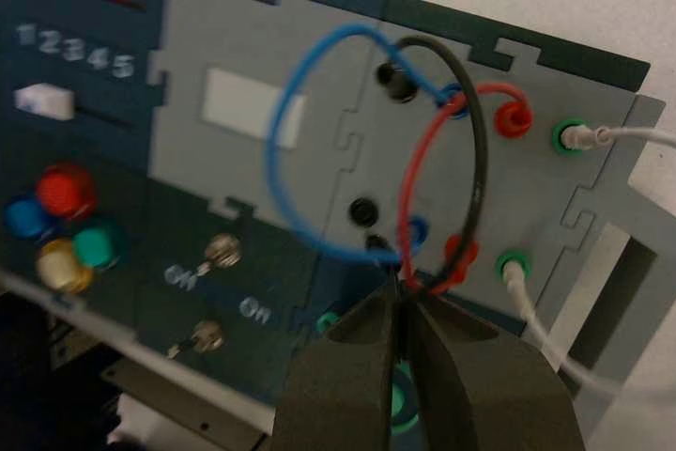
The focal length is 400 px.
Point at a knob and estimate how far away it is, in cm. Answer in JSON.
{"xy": [65, 276], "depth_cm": 23.0}
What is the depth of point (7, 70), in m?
0.210
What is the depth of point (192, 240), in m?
0.210
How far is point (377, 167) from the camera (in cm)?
17.3
